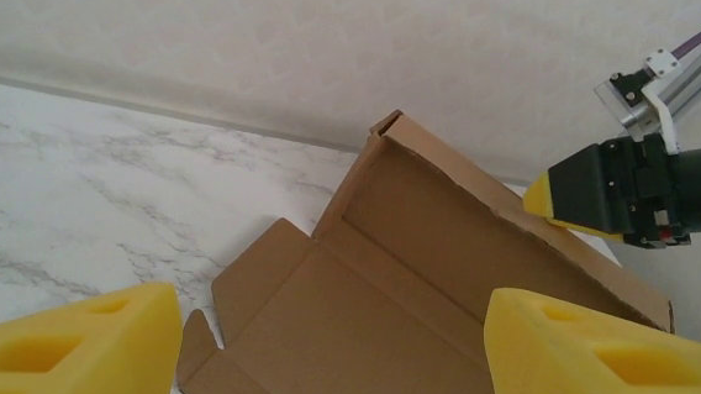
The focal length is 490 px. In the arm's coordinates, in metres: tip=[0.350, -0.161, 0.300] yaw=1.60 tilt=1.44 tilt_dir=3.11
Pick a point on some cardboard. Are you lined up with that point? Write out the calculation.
Cardboard: pixel (352, 356)
Spot straight below the gripper: below the picture
Error right in the picture ≈ 0.141 m
Error up in the picture ≈ 0.172 m
Picture right, in the arm's axes = (cos(yaw), sin(yaw)) = (cos(1.60), sin(1.60)) = (-0.029, 1.000)
Picture up, in the arm's axes = (-sin(yaw), cos(yaw)) = (-1.000, -0.029)
Move = error right × picture right + error up × picture up = 0.141 × (-0.029, 1.000) + 0.172 × (-1.000, -0.029) = (-0.176, 0.136) m
New position = tip + move = (0.350, -0.161) + (-0.176, 0.136) = (0.174, -0.025) m
Distance to move = √((-0.176)² + 0.136²) = 0.222 m
Lined up (within 0.02 m)? 0.222 ≥ 0.02, so no
